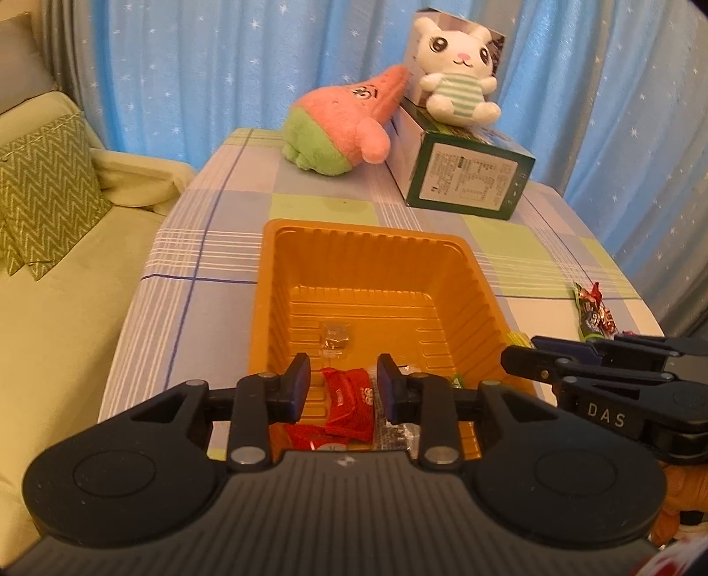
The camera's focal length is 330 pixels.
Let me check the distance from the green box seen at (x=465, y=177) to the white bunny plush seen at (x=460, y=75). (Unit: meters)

0.158

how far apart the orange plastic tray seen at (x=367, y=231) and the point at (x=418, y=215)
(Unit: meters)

0.187

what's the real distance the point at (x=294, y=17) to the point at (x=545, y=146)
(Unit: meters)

0.707

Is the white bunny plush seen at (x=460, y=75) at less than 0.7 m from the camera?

Yes.

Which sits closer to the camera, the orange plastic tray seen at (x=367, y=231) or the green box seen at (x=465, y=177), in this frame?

orange plastic tray

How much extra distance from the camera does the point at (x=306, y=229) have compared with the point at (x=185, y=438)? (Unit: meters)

0.249

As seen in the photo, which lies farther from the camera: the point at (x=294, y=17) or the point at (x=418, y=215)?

point at (x=294, y=17)

